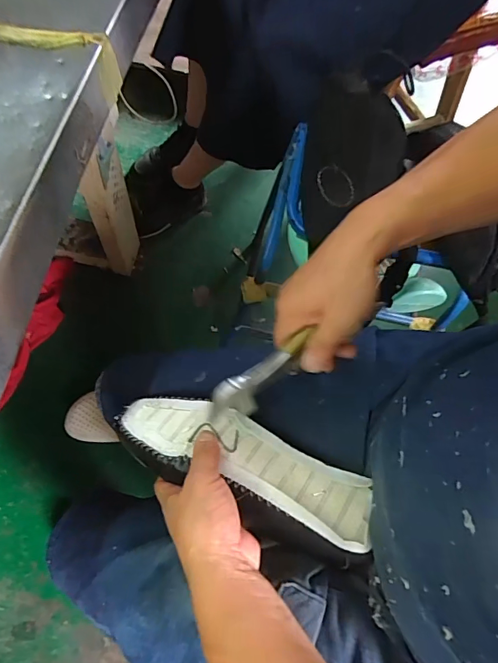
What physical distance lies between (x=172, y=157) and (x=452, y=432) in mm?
1070

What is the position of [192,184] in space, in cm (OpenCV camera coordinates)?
(-14.2, -36.1, 102.8)

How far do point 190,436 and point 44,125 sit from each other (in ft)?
0.991

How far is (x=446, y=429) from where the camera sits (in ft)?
0.967

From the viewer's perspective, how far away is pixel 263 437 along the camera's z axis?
0.403m

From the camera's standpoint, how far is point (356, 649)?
33.4 centimetres

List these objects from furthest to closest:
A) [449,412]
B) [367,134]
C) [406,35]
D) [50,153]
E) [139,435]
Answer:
[406,35], [367,134], [139,435], [50,153], [449,412]

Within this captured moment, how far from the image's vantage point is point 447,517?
26.9cm

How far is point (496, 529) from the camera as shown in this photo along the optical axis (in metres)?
0.242

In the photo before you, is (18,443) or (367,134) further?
(18,443)

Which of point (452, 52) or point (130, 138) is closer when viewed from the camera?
point (452, 52)

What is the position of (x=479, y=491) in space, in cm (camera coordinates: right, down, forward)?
(13.1, 9.2, 25.6)

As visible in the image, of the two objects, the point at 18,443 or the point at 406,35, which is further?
the point at 18,443

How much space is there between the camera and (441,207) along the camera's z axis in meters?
0.345

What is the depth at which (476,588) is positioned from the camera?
24.8cm

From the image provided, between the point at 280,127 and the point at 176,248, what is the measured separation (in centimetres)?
39.7

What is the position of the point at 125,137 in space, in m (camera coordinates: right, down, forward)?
(-0.370, -0.575, 1.223)

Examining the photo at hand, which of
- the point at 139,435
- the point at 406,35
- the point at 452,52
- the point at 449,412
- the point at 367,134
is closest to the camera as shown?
the point at 449,412

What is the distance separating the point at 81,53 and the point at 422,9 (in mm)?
623

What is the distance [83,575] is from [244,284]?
52.3cm

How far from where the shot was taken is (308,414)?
420 millimetres

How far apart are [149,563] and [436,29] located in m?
0.942

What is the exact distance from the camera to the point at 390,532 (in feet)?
1.034
